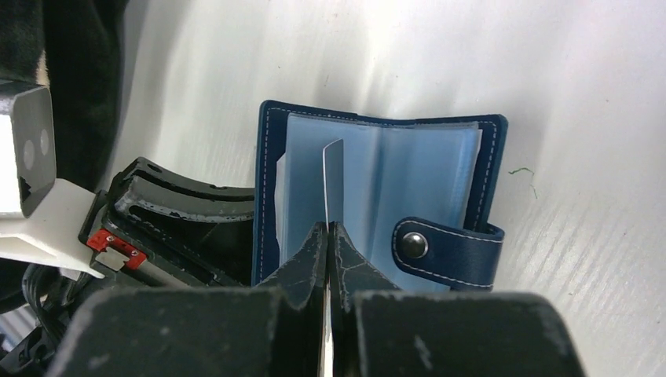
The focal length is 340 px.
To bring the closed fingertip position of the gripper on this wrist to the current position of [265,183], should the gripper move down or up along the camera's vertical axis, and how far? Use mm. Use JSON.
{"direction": "up", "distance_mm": 20}

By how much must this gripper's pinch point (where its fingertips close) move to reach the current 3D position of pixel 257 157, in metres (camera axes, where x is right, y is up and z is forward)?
(-0.033, 0.032, 0.013)

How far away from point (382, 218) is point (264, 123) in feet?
0.231

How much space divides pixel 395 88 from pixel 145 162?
5.41 inches

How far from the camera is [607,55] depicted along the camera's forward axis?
0.149 meters

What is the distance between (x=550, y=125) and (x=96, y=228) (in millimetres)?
200

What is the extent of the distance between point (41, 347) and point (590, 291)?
0.815 ft

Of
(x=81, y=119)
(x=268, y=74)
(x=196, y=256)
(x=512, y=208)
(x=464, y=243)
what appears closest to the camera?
(x=464, y=243)

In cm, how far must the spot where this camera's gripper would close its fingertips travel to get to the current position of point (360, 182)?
2.5

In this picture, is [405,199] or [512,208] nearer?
[405,199]

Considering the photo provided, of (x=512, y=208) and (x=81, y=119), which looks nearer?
(x=512, y=208)

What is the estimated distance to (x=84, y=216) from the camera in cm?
13.5

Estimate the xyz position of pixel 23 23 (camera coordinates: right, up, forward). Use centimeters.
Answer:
(-19.0, 10.2, 20.8)

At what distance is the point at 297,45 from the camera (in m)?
0.222

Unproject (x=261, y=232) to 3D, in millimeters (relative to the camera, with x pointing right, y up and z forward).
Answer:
(-34, -21, 164)

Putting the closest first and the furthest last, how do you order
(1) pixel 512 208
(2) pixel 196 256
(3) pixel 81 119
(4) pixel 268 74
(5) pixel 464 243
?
(5) pixel 464 243
(2) pixel 196 256
(1) pixel 512 208
(4) pixel 268 74
(3) pixel 81 119

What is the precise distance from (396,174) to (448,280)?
4.9cm

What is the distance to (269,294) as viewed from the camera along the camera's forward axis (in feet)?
0.115

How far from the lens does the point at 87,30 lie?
259 millimetres

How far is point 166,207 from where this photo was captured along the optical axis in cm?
13.5

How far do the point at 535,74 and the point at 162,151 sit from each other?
0.903ft

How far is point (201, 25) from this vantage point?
0.853 feet

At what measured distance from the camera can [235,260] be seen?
0.167 meters

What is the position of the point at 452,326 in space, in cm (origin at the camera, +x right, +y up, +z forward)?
(1.2, -1.3, 3.2)

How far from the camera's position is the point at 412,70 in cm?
18.9

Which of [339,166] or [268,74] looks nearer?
[339,166]

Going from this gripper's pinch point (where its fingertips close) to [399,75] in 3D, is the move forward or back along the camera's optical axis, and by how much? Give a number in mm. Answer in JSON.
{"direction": "forward", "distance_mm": 43}
